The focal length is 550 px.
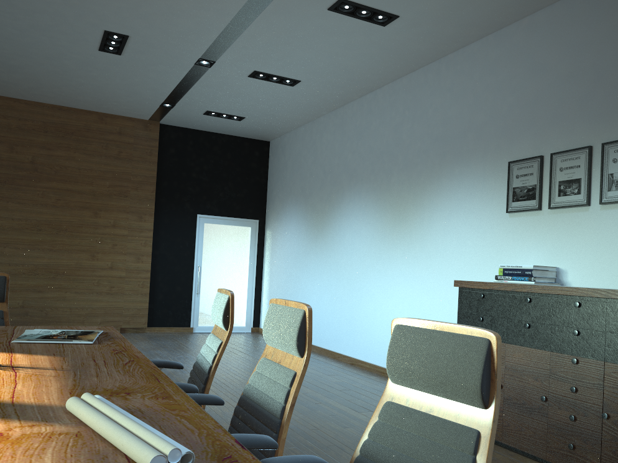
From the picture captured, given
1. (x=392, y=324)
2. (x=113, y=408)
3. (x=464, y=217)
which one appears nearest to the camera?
(x=113, y=408)

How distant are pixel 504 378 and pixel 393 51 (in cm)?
376

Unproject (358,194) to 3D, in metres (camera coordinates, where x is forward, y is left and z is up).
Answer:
(7.65, -0.68, 0.51)

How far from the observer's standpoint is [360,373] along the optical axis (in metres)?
6.76

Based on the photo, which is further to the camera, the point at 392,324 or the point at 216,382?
the point at 216,382

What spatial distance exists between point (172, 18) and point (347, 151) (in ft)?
10.6

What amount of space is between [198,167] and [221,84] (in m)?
2.82

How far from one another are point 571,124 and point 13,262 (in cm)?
804

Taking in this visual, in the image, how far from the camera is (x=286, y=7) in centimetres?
529

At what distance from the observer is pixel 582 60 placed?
4617 mm

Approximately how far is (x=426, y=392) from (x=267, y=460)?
20.2 inches

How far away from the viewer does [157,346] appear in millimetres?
8154

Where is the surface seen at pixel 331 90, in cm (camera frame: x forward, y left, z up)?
(757, -30, 192)

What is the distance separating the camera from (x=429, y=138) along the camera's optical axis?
634 cm

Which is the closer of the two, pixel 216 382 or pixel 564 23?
pixel 564 23

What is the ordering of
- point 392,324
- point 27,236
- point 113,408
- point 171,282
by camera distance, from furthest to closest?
point 171,282
point 27,236
point 392,324
point 113,408

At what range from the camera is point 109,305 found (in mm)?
9240

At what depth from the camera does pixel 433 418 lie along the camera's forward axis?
152 centimetres

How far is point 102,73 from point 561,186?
5841mm

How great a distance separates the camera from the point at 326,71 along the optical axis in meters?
6.87

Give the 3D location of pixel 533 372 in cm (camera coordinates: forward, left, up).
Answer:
(387, -159, -100)

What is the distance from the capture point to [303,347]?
81.9 inches

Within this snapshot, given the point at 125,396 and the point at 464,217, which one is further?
the point at 464,217
